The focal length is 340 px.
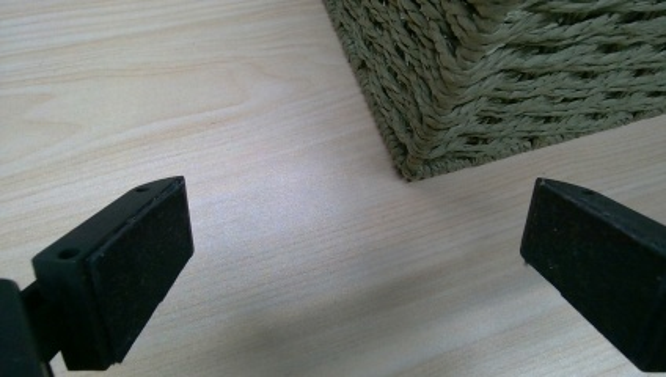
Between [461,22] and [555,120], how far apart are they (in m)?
0.08

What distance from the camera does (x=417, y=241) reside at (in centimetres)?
13.6

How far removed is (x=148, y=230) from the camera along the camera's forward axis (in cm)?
7.2

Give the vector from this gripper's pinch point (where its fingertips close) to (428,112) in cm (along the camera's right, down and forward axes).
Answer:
(2.2, -2.7, 0.2)

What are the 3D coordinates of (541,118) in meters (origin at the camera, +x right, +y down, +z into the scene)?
(0.081, -0.028, 0.133)

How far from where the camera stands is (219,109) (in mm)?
159

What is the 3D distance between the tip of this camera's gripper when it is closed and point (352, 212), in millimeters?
30

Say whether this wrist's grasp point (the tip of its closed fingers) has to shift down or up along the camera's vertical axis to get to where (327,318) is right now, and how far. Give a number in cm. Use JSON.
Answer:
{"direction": "down", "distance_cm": 4.4}

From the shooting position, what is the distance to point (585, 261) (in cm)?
7.4

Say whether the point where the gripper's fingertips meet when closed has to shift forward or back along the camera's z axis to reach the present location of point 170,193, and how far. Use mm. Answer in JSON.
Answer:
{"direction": "back", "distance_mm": 32}

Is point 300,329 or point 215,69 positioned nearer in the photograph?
point 300,329

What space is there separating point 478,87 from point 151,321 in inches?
5.20

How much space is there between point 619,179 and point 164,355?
7.88 inches

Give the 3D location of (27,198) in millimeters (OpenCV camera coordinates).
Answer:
(-123, 4, 136)

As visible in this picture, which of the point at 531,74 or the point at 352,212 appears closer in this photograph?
the point at 531,74

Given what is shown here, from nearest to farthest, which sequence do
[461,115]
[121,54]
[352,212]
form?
1. [461,115]
2. [352,212]
3. [121,54]

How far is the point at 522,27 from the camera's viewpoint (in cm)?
8.4

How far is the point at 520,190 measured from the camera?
0.15 m

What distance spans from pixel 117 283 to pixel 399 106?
10.8cm

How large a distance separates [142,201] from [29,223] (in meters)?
0.10

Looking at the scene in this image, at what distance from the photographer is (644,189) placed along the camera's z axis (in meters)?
0.15

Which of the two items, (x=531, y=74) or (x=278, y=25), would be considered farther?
(x=278, y=25)

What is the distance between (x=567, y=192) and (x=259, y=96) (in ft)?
0.43

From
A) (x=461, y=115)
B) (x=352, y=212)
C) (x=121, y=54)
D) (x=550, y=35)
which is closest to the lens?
(x=550, y=35)

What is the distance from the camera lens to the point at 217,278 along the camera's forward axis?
4.96 inches

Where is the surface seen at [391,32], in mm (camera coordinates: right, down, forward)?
(22, -57, 125)

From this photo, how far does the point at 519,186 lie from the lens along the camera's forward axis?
0.491ft
